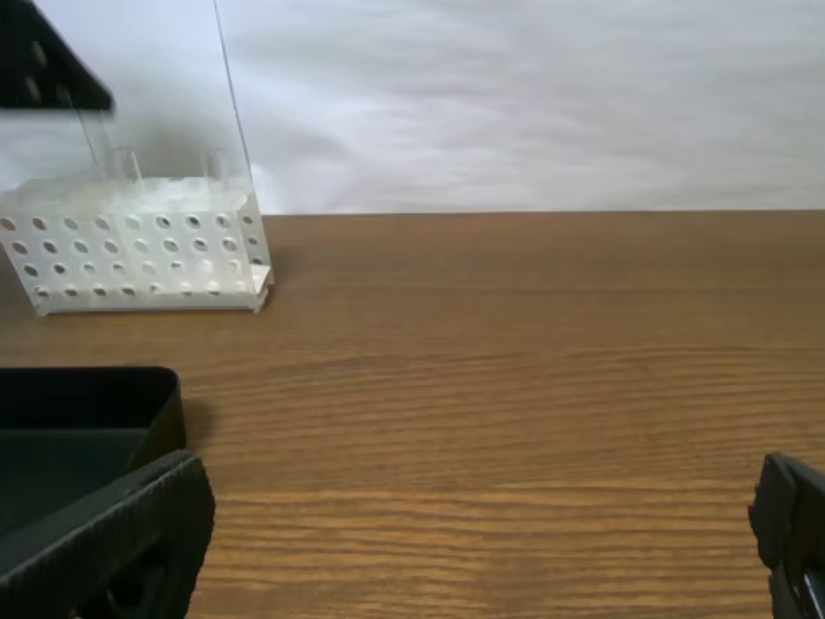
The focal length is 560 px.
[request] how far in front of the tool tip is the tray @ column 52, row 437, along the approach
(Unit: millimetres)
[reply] 150 millimetres
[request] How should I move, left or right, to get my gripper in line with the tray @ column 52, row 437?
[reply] Left
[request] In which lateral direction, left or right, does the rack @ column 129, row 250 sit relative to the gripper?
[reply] Left
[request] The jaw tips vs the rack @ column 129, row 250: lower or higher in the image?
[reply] Lower
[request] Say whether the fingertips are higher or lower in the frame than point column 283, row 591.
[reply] Higher
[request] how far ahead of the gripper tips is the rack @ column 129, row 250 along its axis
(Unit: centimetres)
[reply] 29.5 centimetres
